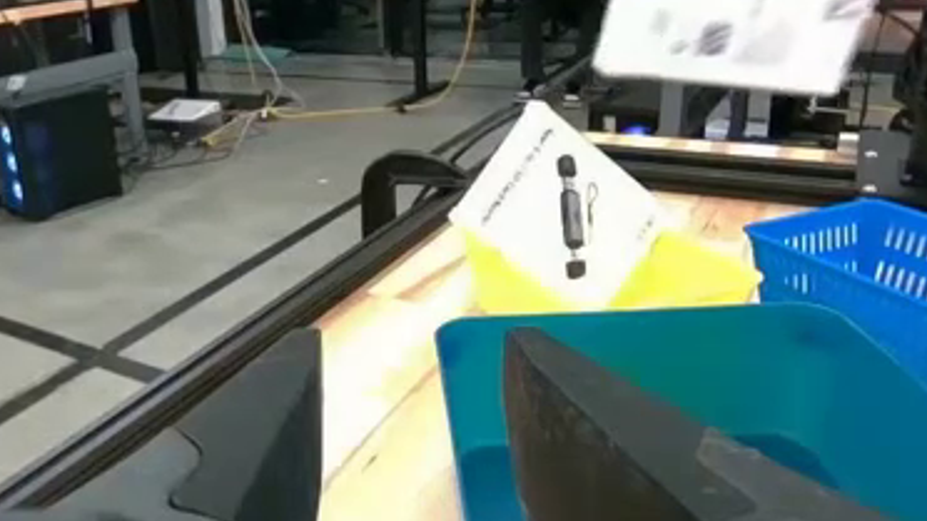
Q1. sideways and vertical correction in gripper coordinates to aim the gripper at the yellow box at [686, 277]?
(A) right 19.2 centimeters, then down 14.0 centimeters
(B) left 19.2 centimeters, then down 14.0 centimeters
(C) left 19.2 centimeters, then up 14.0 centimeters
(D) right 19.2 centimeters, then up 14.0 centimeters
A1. (A) right 19.2 centimeters, then down 14.0 centimeters

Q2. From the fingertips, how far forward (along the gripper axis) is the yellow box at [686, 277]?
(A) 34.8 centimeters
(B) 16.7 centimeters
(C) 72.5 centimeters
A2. (A) 34.8 centimeters

